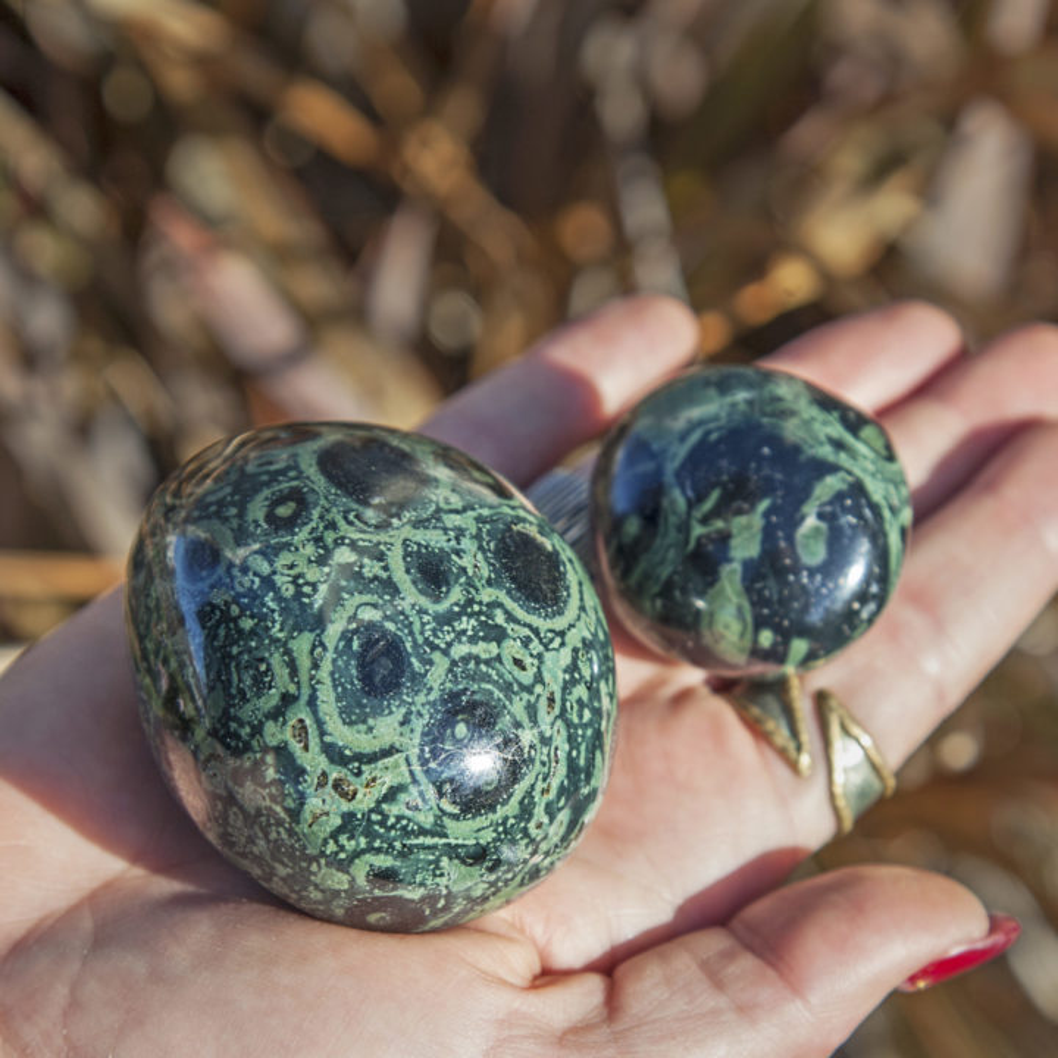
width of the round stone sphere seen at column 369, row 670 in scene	51 mm
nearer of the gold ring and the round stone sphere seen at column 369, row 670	The round stone sphere
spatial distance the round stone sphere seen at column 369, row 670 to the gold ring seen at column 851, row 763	71 mm
